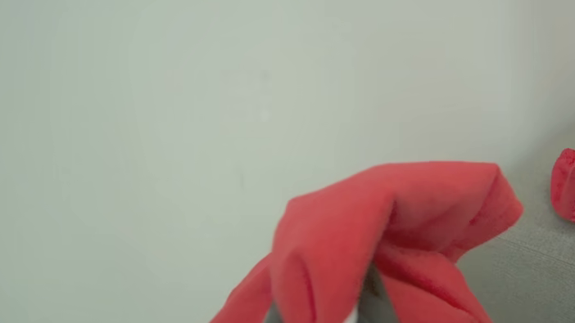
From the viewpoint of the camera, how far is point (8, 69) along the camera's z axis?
43.9 cm

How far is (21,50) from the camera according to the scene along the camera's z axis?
442mm

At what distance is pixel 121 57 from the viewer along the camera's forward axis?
0.484m

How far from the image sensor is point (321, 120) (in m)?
0.607

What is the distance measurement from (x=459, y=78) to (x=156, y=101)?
523 mm

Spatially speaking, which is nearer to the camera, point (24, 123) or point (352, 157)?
point (24, 123)

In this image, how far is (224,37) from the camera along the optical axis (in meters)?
0.531

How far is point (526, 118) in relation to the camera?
82.8 cm

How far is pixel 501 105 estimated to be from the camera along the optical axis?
0.785 m

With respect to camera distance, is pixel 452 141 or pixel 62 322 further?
pixel 452 141

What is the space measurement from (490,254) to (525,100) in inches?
17.59

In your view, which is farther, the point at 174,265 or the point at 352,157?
the point at 352,157

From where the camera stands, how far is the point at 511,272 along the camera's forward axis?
1.613 ft

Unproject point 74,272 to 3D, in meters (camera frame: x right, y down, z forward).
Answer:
(-0.256, 0.135, 0.483)

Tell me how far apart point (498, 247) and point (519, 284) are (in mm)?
58

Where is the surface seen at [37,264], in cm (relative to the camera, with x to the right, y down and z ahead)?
(-28.8, 11.9, 46.5)

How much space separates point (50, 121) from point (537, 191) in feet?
2.087
